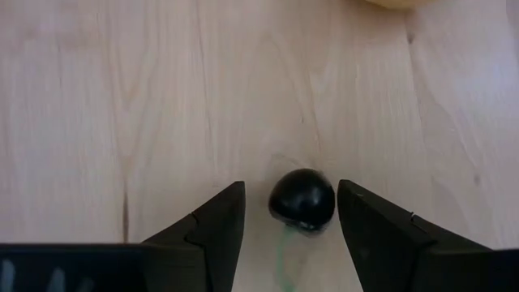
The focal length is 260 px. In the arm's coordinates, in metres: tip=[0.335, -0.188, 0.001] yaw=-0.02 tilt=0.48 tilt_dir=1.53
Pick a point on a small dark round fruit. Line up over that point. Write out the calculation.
Small dark round fruit: at (302, 199)
Spot straight below the gripper: (286, 194)
Error right in the image ≈ 0.005 m
Error up in the image ≈ -0.002 m
Image right, in the arm's axes = (cos(yaw), sin(yaw)) = (cos(-0.02), sin(-0.02)) = (1.000, -0.020)
Image up, in the arm's axes = (-sin(yaw), cos(yaw)) = (0.020, 1.000)
Move = error right × image right + error up × image up = 0.005 × (1.000, -0.020) + (-0.002) × (0.020, 1.000) = (0.005, -0.002) m
Goal = tip + move = (0.335, -0.188) + (0.005, -0.002) = (0.340, -0.190) m
Length of the move = √(0.005² + (-0.002)²) = 0.005 m
Lined up before the move (within 0.02 m)? 0.005 < 0.02, so yes
